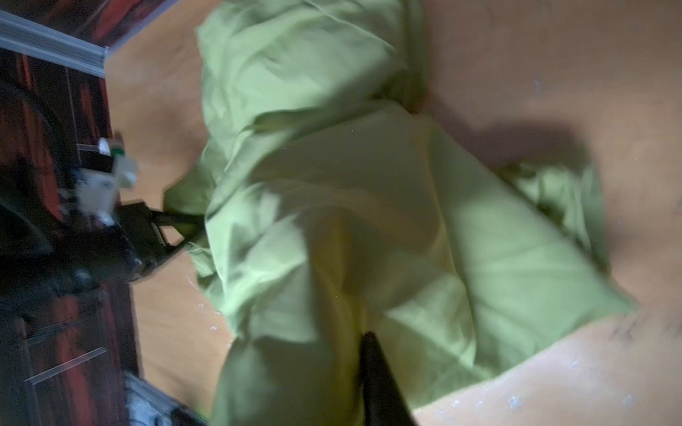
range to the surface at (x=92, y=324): 56.6 cm
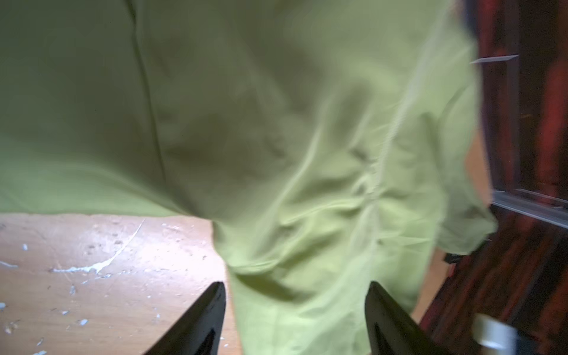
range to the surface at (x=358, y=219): 20.8 cm
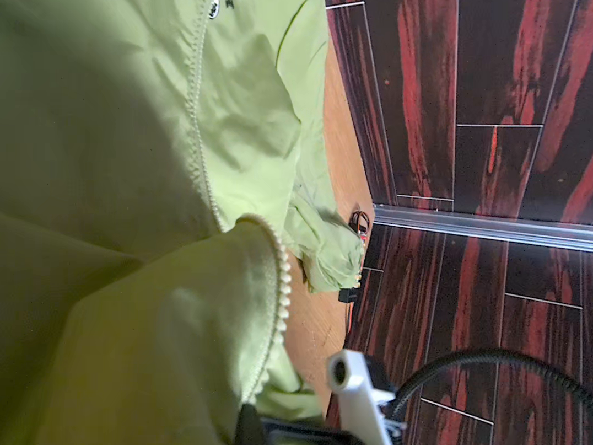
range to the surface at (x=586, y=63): 52.8 cm
